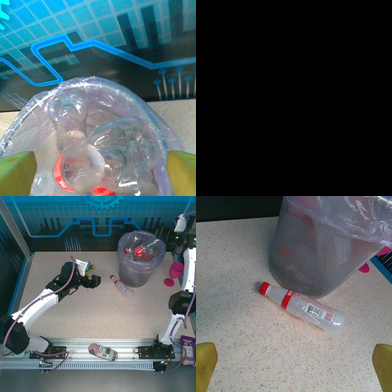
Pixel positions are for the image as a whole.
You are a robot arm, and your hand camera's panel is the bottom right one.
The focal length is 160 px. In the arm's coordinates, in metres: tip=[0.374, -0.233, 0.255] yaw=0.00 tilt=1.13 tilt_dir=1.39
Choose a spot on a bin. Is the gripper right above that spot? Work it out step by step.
Bin: at (296, 244)
Going straight down, the gripper lands at: (245, 387)
Offset right in the picture ≈ 0.036 m
Offset up in the picture ≈ 0.227 m
Picture right, in the arm's axes = (cos(yaw), sin(yaw)) = (cos(0.00), sin(0.00)) = (1.000, 0.000)
Picture up, in the arm's axes = (-sin(yaw), cos(yaw)) = (0.000, 1.000)
Move = offset right * picture right + offset up * picture up = 0.036 * (1.000, 0.000) + 0.227 * (0.000, 1.000) = (0.036, 0.227) m
Target = tip + move = (0.374, -0.233) + (0.036, 0.227) = (0.410, -0.006) m
Length of the move = sqrt(0.036^2 + 0.227^2) = 0.230 m
Lined up (within 0.02 m)? 0.230 >= 0.02, so no
